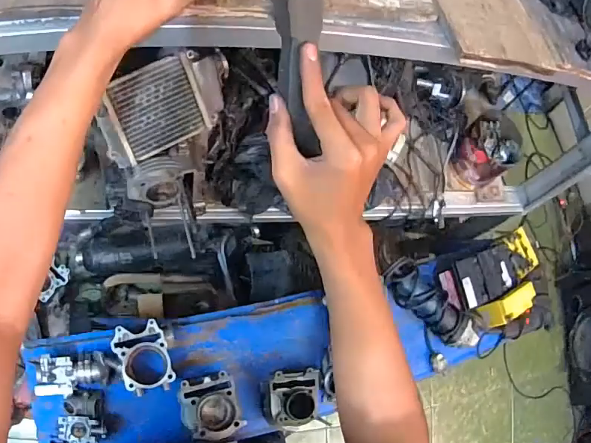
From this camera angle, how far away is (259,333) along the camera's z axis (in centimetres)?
92.4

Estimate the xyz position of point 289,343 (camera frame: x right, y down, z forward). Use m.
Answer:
(-0.004, 0.242, 0.909)

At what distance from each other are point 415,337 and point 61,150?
2.864 ft

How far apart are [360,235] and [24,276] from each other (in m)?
0.263

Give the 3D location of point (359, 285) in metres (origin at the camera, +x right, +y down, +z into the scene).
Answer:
(0.055, 0.052, 0.383)

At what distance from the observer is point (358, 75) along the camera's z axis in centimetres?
96.2

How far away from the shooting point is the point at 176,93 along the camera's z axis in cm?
69.0

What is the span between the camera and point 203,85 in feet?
2.319

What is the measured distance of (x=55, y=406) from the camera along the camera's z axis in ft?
2.390

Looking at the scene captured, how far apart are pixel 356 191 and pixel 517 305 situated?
2.594 feet

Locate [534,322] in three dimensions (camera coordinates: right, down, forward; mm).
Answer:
(622, 248, 1034)

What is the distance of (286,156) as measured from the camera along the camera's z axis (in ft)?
1.144

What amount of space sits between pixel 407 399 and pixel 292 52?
30.6 cm

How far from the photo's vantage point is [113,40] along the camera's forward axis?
31.8cm

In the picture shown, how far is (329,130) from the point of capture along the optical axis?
0.330 m

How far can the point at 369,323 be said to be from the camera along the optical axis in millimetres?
384
